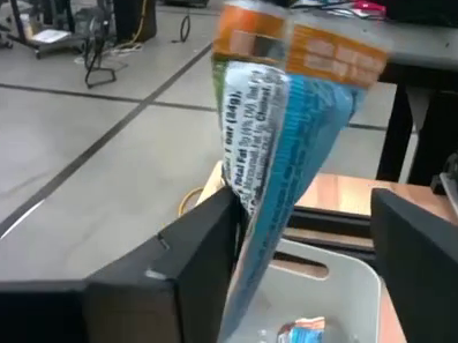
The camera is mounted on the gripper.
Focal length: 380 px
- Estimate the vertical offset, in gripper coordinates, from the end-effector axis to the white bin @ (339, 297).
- The gripper's vertical error to the white bin @ (339, 297), expressed in its own frame, is 17.0 cm down.
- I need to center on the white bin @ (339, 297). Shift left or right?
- From the hand's current position, the white bin @ (339, 297) is to the right.
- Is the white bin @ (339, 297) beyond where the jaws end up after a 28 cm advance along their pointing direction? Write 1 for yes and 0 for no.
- 0
